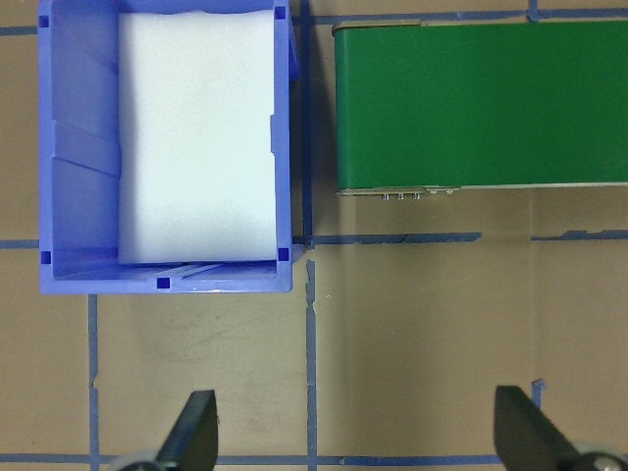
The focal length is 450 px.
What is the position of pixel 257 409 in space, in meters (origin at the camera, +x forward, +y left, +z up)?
(0.498, 0.066, -0.191)

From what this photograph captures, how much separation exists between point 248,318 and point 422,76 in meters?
0.30

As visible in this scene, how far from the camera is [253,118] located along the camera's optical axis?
1.518 feet

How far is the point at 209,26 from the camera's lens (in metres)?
0.47

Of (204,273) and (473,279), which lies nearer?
(204,273)

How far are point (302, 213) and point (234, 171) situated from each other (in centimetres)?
8.6

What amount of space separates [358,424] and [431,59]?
380mm

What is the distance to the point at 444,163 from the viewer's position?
0.42 meters

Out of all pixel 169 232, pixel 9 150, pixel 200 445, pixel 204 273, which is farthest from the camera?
pixel 9 150

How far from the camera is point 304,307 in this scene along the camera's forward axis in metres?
0.49

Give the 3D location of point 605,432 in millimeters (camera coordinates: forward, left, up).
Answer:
(482, -307, -210)

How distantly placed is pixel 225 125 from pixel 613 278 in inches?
17.28

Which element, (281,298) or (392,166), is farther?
(281,298)

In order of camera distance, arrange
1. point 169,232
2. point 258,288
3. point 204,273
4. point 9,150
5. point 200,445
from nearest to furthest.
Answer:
1. point 200,445
2. point 258,288
3. point 204,273
4. point 169,232
5. point 9,150

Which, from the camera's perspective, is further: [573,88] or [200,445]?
[573,88]

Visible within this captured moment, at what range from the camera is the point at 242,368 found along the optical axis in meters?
0.50

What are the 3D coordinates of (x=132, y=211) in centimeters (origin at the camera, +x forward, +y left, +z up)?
(46.7, 19.0, 2.5)

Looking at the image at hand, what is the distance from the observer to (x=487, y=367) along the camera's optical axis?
19.17 inches

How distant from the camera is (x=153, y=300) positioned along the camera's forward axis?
0.50 metres

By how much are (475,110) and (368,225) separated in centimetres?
15.6

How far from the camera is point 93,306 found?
0.51m

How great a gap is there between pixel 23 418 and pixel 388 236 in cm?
45.7

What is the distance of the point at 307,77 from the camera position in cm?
49.2
